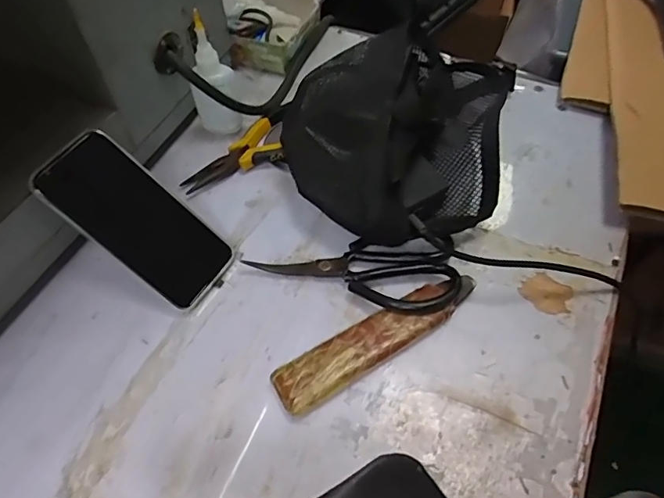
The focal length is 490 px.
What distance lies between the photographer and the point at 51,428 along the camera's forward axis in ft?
1.25

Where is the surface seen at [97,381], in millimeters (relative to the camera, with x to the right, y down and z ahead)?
(-192, 108, 400)

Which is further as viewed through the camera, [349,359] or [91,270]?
[91,270]

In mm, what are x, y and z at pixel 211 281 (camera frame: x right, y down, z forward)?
(-108, 29, 440)

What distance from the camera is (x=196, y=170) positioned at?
0.51m

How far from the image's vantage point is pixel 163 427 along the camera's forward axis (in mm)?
376

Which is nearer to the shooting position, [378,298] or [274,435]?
[274,435]

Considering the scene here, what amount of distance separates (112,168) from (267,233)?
148mm

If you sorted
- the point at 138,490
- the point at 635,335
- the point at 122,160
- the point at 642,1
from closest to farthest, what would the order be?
1. the point at 138,490
2. the point at 122,160
3. the point at 642,1
4. the point at 635,335

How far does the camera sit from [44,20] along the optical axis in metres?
0.39

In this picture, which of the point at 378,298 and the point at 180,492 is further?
the point at 378,298

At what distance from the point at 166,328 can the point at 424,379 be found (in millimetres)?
221

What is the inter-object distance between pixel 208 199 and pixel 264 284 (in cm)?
11.6

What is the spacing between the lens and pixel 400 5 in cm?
88.0

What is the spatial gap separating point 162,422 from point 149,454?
0.02 m

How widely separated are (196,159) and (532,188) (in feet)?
1.15

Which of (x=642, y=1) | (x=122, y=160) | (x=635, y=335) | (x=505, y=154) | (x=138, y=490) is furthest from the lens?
(x=635, y=335)

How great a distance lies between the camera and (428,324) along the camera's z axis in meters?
0.40

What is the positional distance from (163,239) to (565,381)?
35.2 cm

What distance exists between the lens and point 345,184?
43.1 cm

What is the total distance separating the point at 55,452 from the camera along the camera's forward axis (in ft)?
1.21

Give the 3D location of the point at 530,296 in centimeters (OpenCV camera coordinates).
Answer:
(17.4, 4.2, 43.1)

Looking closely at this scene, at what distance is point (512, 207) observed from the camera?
0.48m
